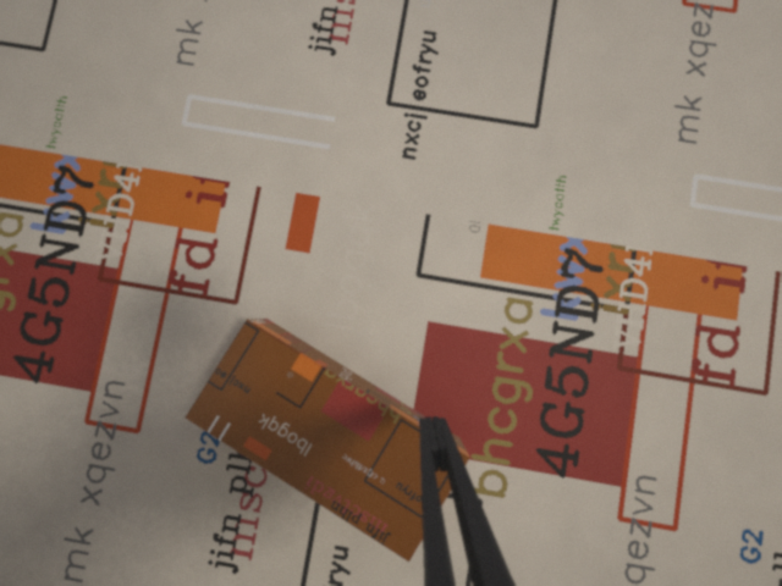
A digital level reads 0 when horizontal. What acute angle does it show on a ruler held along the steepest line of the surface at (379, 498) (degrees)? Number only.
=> 0
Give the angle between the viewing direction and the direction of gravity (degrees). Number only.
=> 4
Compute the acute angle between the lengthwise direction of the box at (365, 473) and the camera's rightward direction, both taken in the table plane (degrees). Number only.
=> 31
